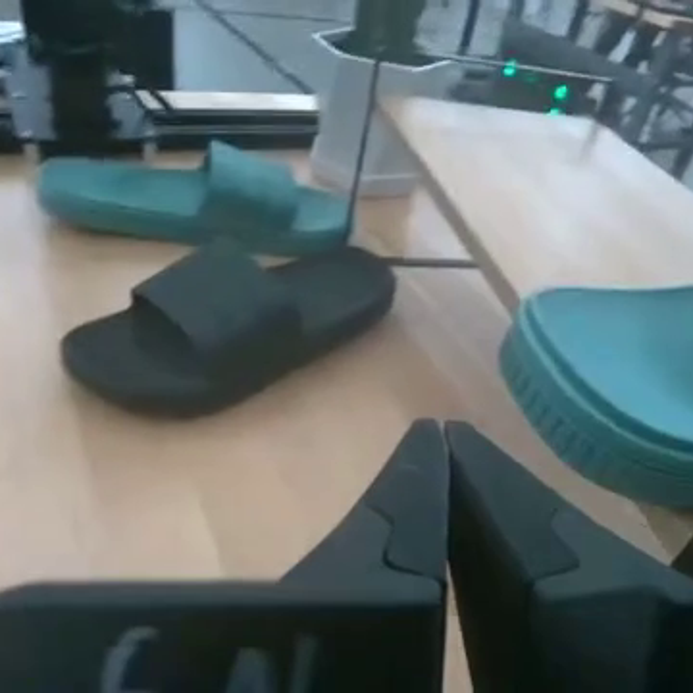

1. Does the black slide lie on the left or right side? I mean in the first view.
Left.
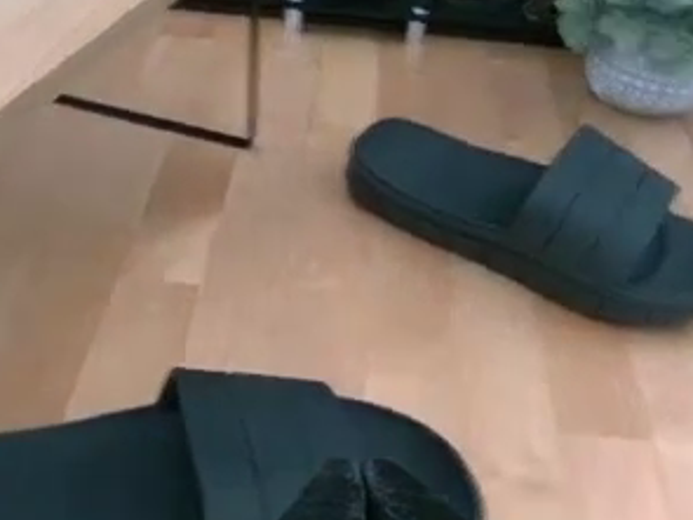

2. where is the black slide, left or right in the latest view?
Left.
